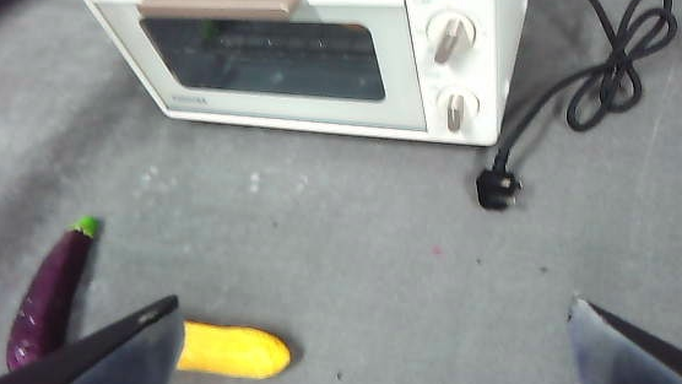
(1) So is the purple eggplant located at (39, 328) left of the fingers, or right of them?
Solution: left
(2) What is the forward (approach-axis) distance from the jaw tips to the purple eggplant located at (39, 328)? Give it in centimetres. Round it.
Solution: 28 cm
